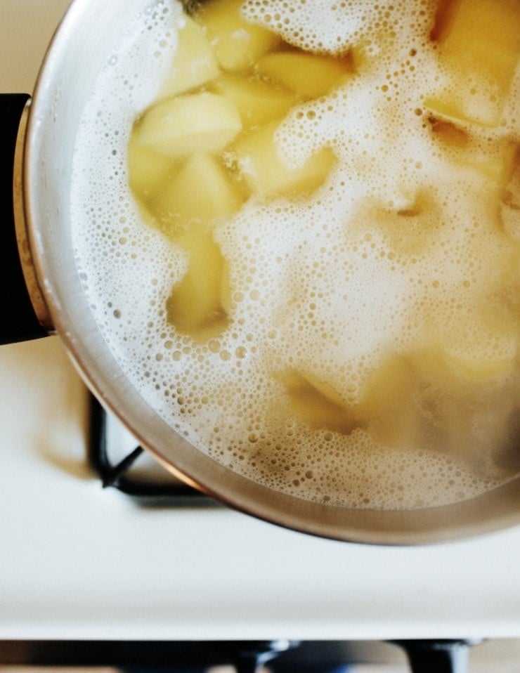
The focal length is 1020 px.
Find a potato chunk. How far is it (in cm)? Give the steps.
Location: (200, 288)
Endpoints: (197, 340), (203, 230)
Size in the image = √((203 - 197)² + (340 - 230)²) = 110 px
Physical size ≈ 4.8 cm
Distance from the camera = focal length × physical size / size in the image = 1020 × 4.8 / 110 = 44.5 cm
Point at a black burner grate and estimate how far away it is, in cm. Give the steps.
Location: (126, 466)
Endpoints: (90, 435), (209, 504)
Size in the image = √((209 - 90)² + (504 - 435)²) = 138 px
Physical size ≈ 6.1 cm
Distance from the camera = focal length × physical size / size in the image = 1020 × 6.1 / 138 = 45.1 cm
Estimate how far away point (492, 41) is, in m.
0.472
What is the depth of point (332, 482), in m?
0.439
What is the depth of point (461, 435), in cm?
45.8
